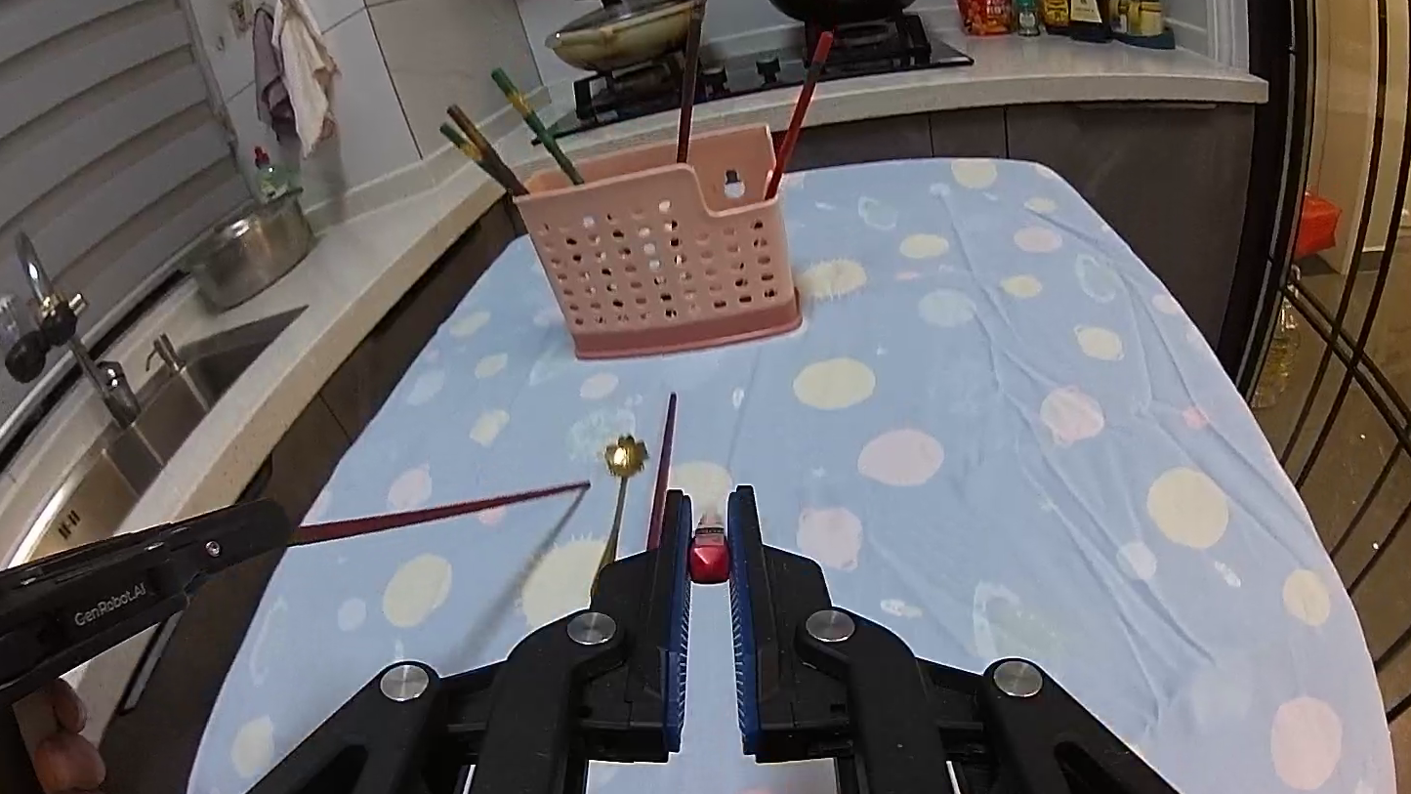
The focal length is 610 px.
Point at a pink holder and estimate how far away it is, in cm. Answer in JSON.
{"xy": [661, 252], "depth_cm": 41.9}
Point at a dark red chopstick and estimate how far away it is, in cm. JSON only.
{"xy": [667, 442], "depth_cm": 38.3}
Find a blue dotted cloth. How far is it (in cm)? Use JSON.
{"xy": [1014, 455], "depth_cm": 30.6}
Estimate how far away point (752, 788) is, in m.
0.200
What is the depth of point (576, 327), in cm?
47.6
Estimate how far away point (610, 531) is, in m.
0.335
